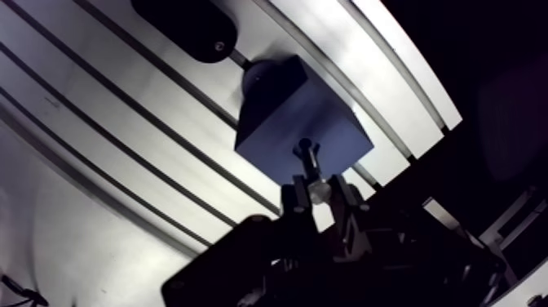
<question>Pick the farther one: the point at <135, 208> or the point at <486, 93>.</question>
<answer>the point at <486, 93></answer>
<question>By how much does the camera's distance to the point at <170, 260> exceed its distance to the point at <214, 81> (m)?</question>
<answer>about 0.117 m</answer>
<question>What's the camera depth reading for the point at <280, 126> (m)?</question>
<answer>about 0.215 m</answer>
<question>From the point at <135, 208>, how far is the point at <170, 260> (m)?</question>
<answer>about 0.088 m</answer>
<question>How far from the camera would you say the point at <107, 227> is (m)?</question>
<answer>about 0.357 m</answer>
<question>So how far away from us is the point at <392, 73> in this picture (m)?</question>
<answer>about 0.264 m</answer>
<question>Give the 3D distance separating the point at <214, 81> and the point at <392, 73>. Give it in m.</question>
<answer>about 0.163 m</answer>
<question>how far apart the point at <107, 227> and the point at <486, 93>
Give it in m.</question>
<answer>about 0.959 m</answer>
